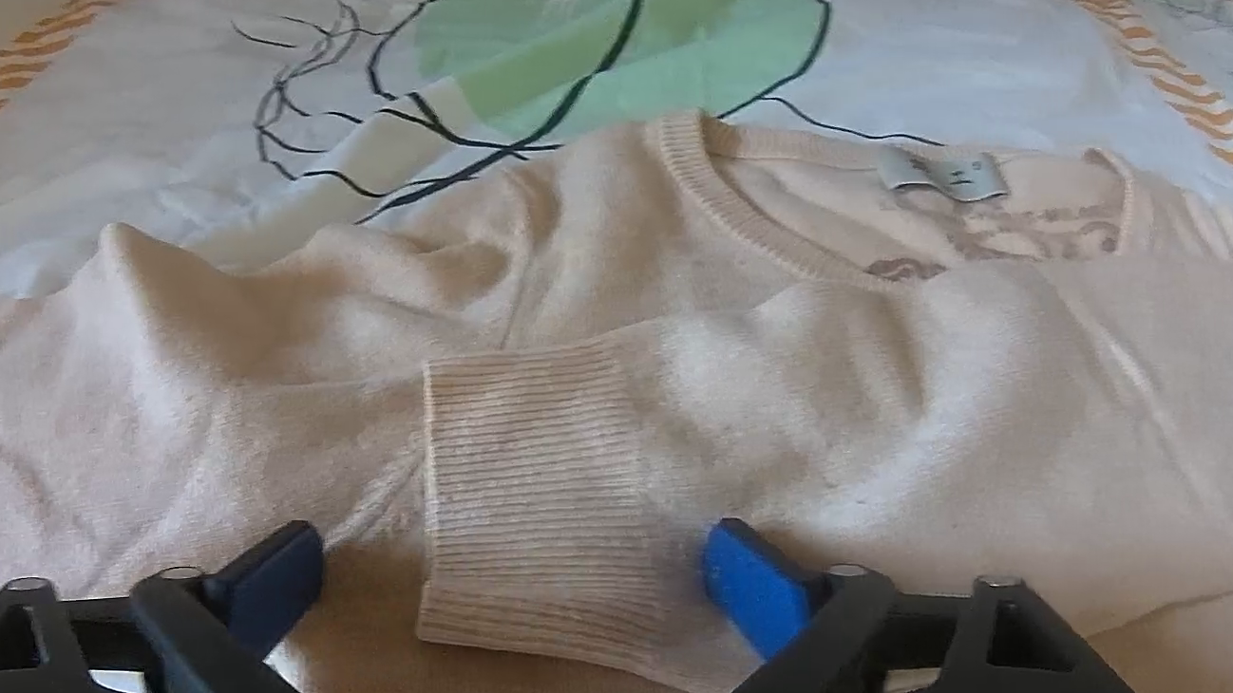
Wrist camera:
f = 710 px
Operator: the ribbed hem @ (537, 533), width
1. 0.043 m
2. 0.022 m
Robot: 1
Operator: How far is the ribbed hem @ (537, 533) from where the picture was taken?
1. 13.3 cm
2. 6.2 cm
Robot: 1
